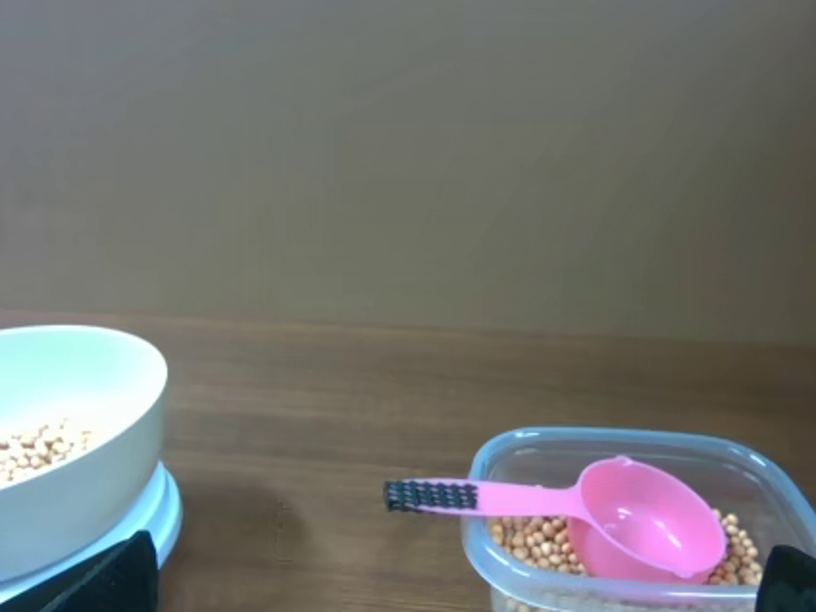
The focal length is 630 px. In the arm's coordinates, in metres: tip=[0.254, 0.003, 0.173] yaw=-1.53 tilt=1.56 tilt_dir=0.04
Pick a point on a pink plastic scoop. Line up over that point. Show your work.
Pink plastic scoop: at (647, 535)
Where the gripper would land: below the image
Gap right in the image ≈ 0.101 m
Gap up in the image ≈ 0.180 m
Image right, in the arm's axes = (cos(yaw), sin(yaw)) = (cos(-1.53), sin(-1.53)) = (0.041, -0.999)
Image up, in the arm's axes = (-sin(yaw), cos(yaw)) = (0.999, 0.041)
Move = gap right × image right + gap up × image up = 0.101 × (0.041, -0.999) + 0.180 × (0.999, 0.041) = (0.184, -0.094) m
Target = tip + move = (0.254, 0.003) + (0.184, -0.094) = (0.438, -0.091) m
Length of the move = √(0.184² + (-0.094)²) = 0.207 m
Lined up already (within 0.02 m)? 0.207 ≥ 0.02, so no
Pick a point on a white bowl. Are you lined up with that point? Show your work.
White bowl: at (6, 378)
Where the gripper would land: below the image
Gap right in the image ≈ -0.265 m
Gap up in the image ≈ 0.246 m
Image right, in the arm's axes = (cos(yaw), sin(yaw)) = (cos(-1.53), sin(-1.53)) = (0.041, -0.999)
Image up, in the arm's axes = (-sin(yaw), cos(yaw)) = (0.999, 0.041)
Move = gap right × image right + gap up × image up = -0.265 × (0.041, -0.999) + 0.246 × (0.999, 0.041) = (0.235, 0.275) m
Target = tip + move = (0.254, 0.003) + (0.235, 0.275) = (0.489, 0.278) m
Length of the move = √(0.235² + 0.275²) = 0.362 m
Lined up (within 0.02 m)? 0.362 ≥ 0.02, so no
